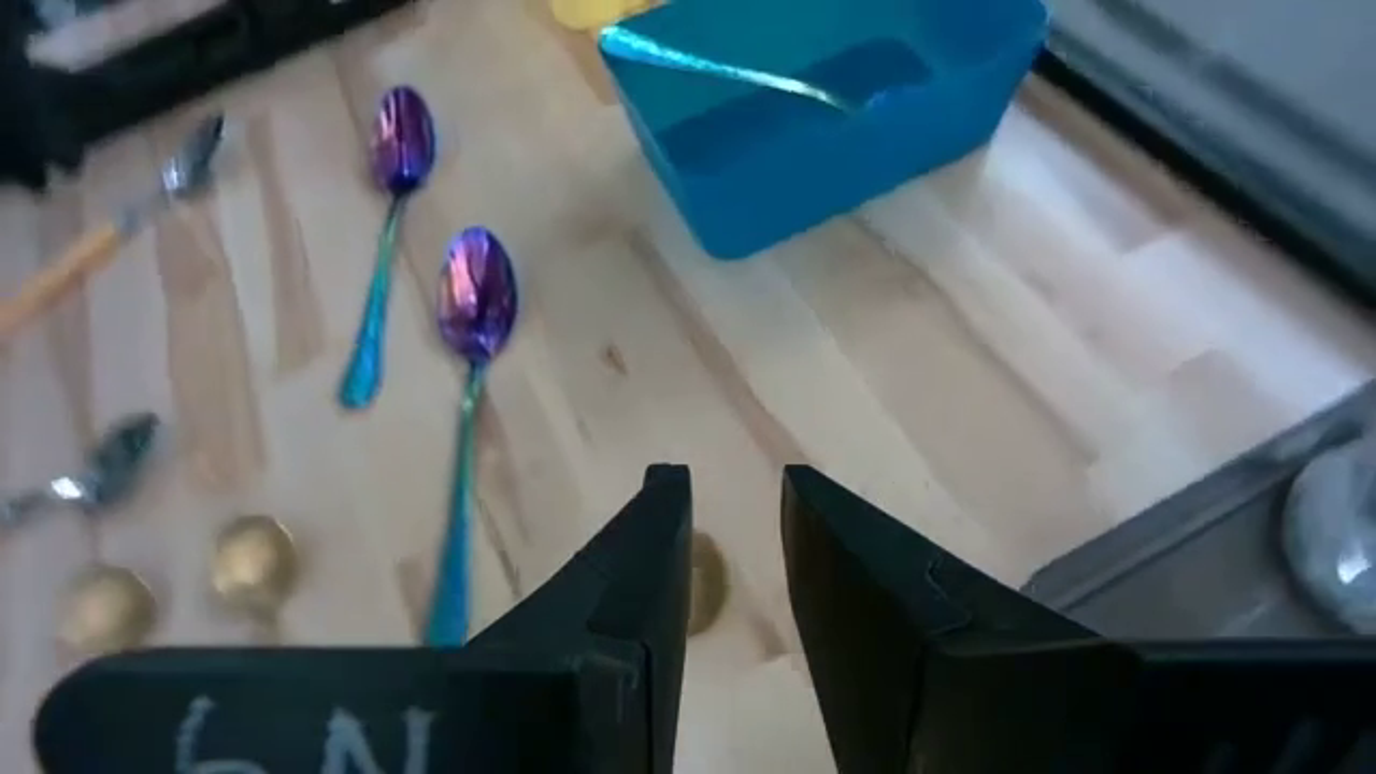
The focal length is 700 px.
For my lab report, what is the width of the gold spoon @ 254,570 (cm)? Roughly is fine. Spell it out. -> three centimetres
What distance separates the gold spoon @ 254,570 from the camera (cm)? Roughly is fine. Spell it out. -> thirty centimetres
